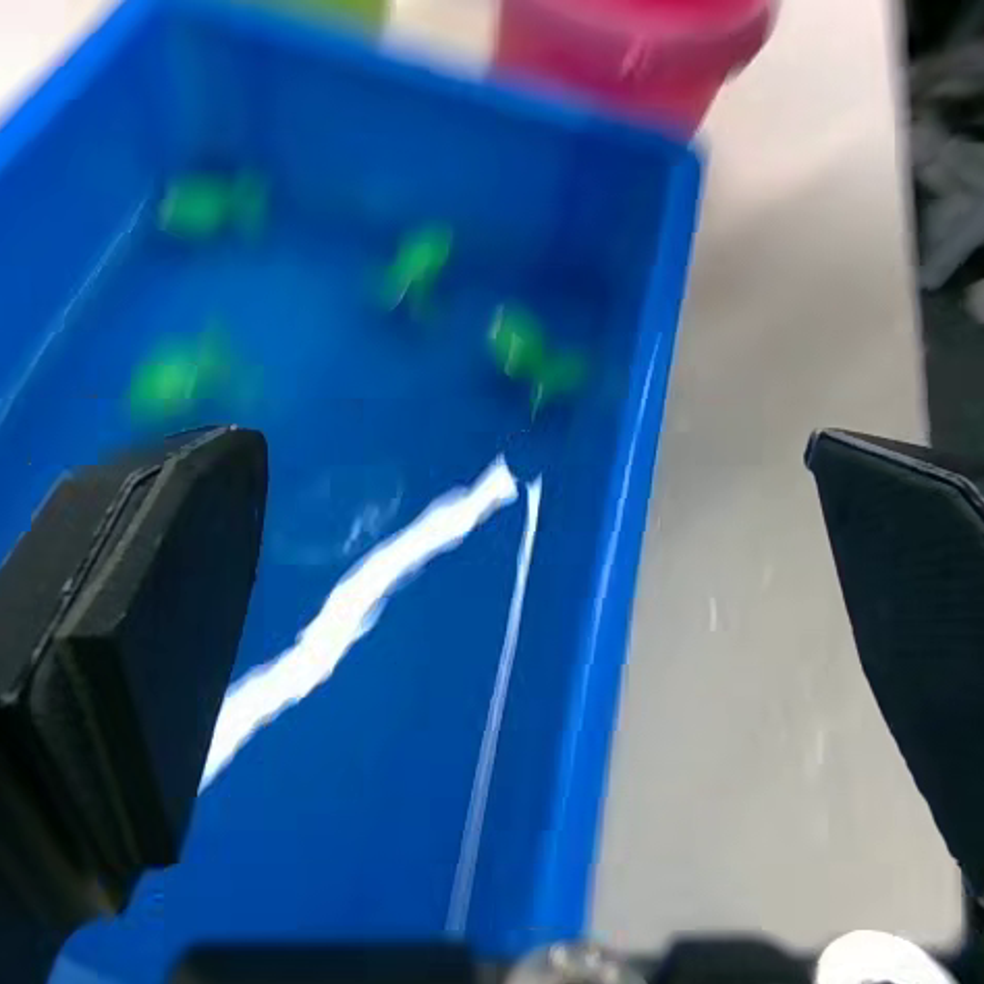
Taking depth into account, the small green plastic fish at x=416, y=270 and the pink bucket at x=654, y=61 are 10.7 centimetres apart.
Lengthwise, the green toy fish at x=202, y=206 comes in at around 3.7 centimetres.
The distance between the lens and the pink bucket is 27.1 centimetres.
